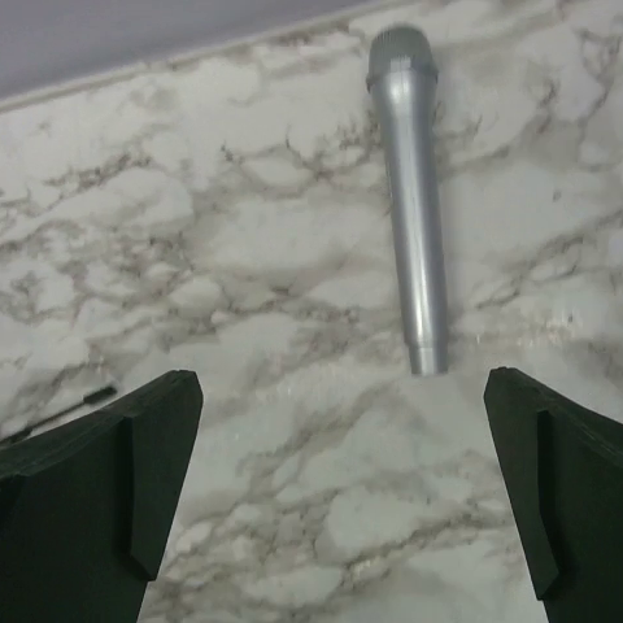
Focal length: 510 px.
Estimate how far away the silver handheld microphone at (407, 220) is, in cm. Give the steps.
Real size ≈ 23.0 cm
Edges: (400, 26), (414, 372)
Size in pixels = sqrt((414 - 400)^2 + (372 - 26)^2) = 346 px
Distance from the camera = focal length * real size / size in pixels = 510 * 23.0 / 346 = 33.9 cm
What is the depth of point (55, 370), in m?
0.413
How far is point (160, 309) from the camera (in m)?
0.399
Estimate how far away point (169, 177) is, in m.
0.406
